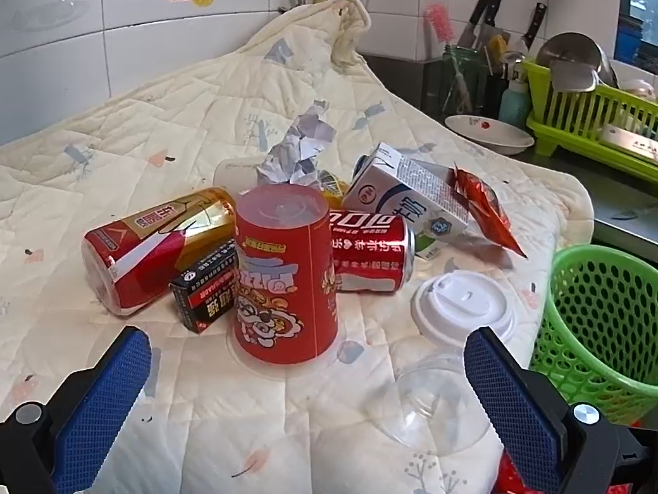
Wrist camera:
Which way does the green basket @ (619,341) have to go in the picture to reach the milk carton @ (390,184)? Up or down? Up
Down or up: in the picture, where is the cola can @ (372,247) compared with the green basket @ (619,341)? Up
i want the tall red can @ (285,307) where the green basket @ (619,341) is. how far left/right, up/down and forward/back in camera terms? Give it in inches. No need to be exact. Right by 20 inches; down by 5 inches; forward by 9 inches
